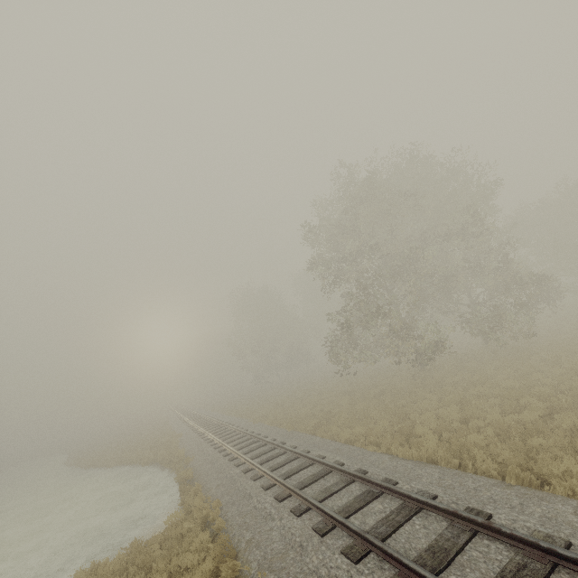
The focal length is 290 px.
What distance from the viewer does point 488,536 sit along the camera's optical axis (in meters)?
5.15

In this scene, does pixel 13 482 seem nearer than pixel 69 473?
No

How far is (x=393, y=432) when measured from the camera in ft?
40.5

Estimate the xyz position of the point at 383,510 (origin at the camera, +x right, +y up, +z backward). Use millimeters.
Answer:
(2198, -5164, -6730)

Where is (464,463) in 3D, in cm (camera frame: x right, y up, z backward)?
(511, -509, -841)

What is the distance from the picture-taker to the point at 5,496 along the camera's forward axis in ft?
92.5

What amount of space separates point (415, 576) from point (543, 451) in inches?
221

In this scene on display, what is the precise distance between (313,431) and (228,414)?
17.5 metres

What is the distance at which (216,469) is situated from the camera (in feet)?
45.4

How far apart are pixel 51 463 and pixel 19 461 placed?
1008 inches

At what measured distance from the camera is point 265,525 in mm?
7918

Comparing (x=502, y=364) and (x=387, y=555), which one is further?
(x=502, y=364)

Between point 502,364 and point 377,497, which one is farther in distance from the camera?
point 502,364

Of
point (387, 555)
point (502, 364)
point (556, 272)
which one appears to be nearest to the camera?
point (387, 555)

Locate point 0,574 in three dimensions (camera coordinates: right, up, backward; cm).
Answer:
(-1185, -1174, -1187)

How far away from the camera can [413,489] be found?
716 centimetres

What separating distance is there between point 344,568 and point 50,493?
29.1 m

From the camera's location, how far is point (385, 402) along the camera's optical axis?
17328 millimetres

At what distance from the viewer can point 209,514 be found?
32.3 ft

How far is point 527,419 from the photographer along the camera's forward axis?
9.35 meters

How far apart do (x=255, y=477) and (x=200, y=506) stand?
2.08 meters

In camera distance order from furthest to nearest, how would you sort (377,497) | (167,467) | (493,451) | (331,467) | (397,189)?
1. (397,189)
2. (167,467)
3. (331,467)
4. (493,451)
5. (377,497)
